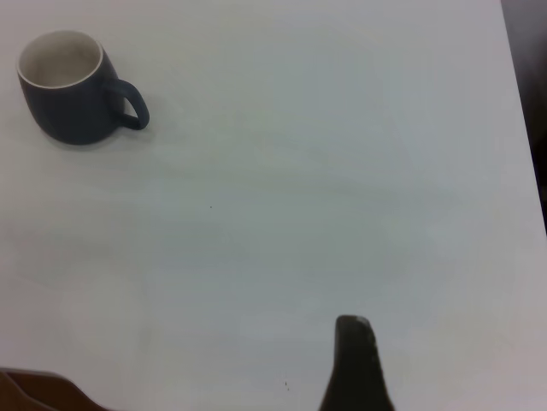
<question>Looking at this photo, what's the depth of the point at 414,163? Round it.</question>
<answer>56 cm</answer>
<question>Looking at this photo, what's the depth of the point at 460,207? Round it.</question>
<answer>53 cm</answer>
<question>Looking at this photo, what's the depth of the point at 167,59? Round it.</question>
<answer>62 cm</answer>
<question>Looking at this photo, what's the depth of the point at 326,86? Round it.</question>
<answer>60 cm</answer>
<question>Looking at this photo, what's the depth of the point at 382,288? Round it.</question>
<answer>49 cm</answer>
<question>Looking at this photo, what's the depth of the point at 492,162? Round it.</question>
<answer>56 cm</answer>
